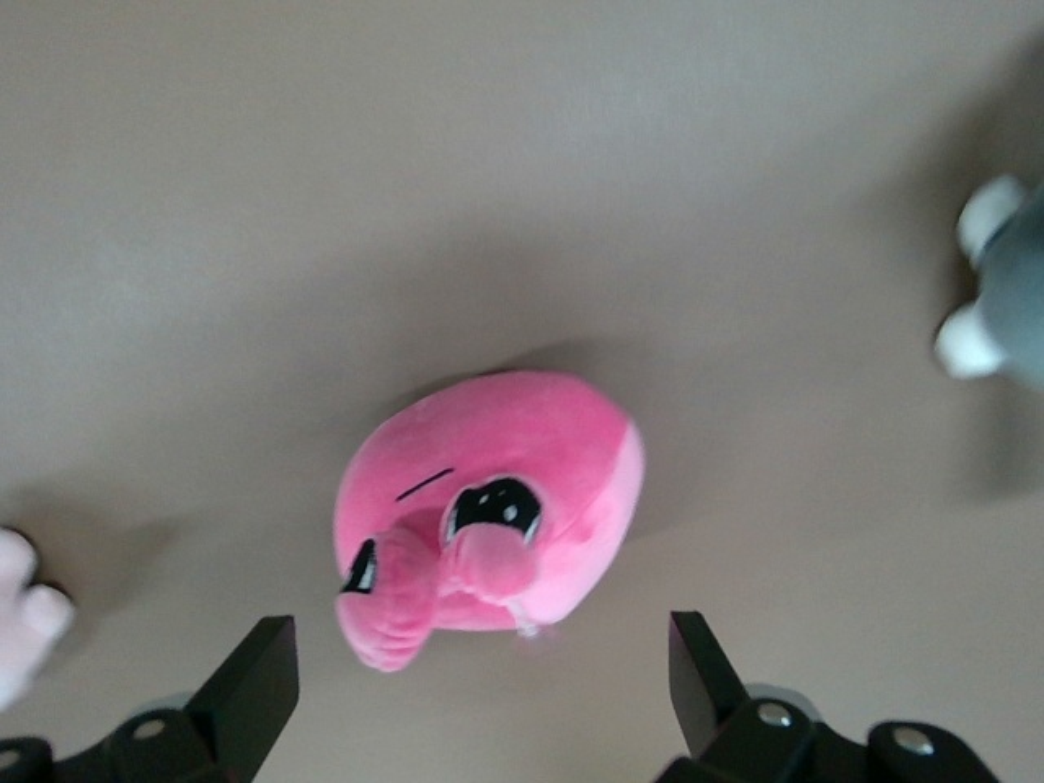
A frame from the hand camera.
- the pink plush at (486, 501) depth from viewpoint: 10.8 in
- the toy at (995, 335) depth: 14.2 in
- the pink plush at (486, 501)_width: 6.9 in
